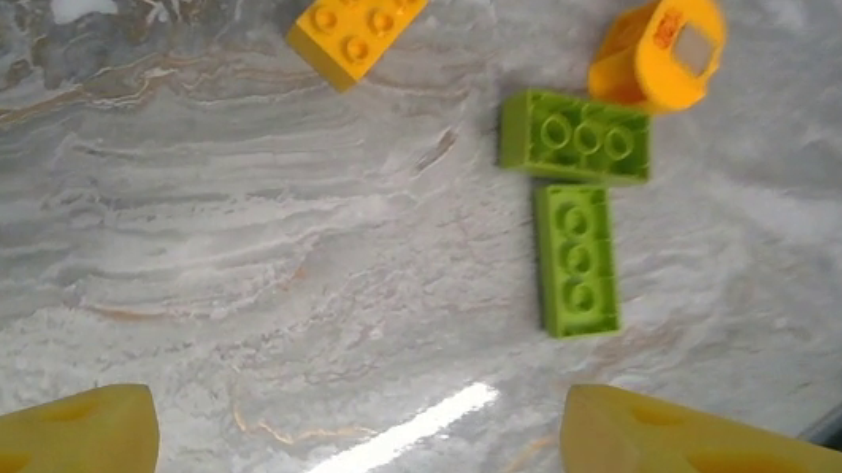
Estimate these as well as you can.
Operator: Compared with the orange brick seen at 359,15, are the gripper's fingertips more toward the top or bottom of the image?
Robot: bottom
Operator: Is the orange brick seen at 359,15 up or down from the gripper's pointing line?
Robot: up
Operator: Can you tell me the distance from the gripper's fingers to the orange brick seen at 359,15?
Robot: 17.3 cm
